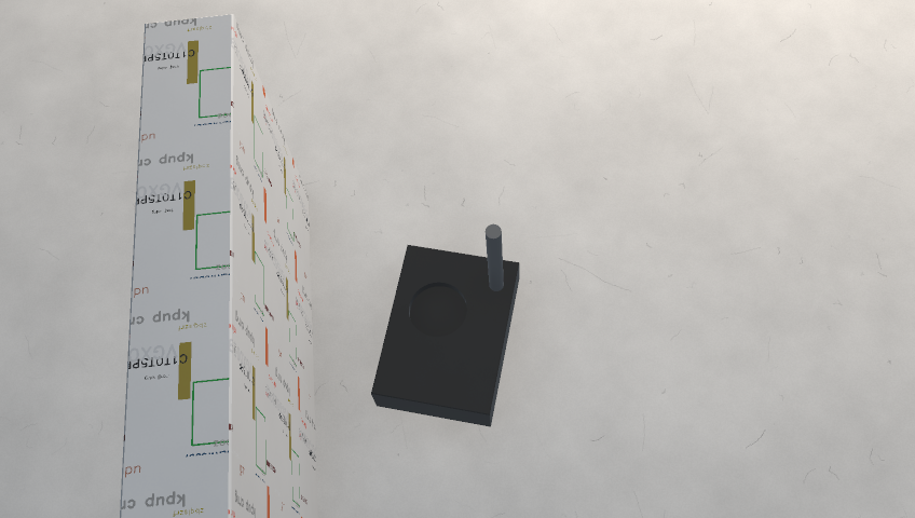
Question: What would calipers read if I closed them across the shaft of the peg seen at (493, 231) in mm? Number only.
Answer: 8

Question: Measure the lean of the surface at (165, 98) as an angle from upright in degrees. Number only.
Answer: 90

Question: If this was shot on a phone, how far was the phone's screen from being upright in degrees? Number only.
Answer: 65

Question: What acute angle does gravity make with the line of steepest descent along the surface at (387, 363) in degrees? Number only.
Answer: 90

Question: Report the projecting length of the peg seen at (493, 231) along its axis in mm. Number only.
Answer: 64

